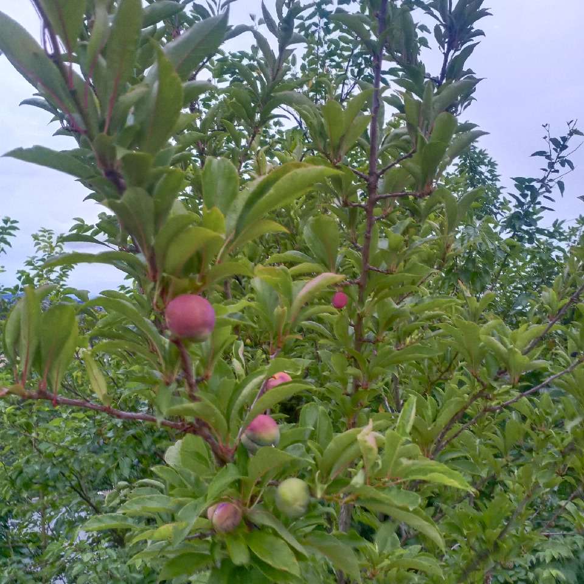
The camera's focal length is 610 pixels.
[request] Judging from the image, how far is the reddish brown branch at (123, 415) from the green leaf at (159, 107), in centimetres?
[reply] Looks like 24.1 cm.
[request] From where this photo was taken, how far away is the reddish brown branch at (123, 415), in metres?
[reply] 0.494 m.
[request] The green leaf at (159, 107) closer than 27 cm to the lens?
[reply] No
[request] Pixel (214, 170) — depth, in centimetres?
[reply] It's roughly 49.3 cm from the lens.
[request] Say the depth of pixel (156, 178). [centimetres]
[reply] 44.3 cm, roughly.
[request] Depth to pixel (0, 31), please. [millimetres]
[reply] It's roughly 401 mm from the lens.
